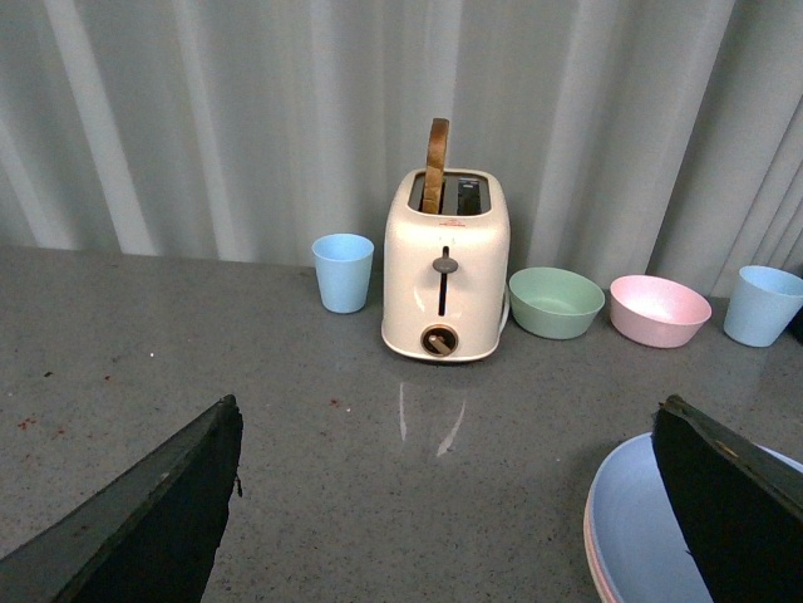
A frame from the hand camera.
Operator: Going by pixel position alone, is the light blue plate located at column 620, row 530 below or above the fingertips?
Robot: Below.
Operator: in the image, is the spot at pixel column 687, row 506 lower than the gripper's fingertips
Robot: Yes.
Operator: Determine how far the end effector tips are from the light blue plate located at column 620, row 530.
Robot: 35.6 cm.
